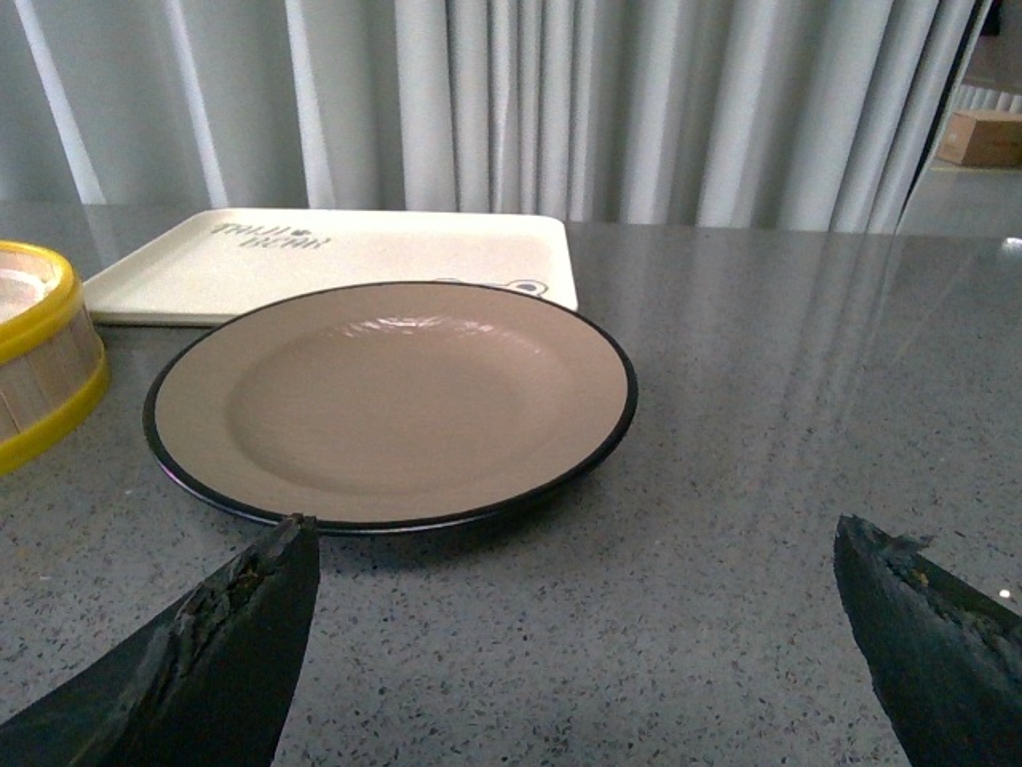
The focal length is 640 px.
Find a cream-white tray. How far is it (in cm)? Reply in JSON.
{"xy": [229, 262], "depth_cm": 58.7}
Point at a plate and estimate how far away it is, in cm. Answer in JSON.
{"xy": [388, 406], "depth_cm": 33.9}
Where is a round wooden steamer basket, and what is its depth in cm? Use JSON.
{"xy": [55, 374], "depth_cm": 33.2}
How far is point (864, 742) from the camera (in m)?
0.203
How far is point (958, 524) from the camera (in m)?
0.294
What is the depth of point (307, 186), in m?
0.722
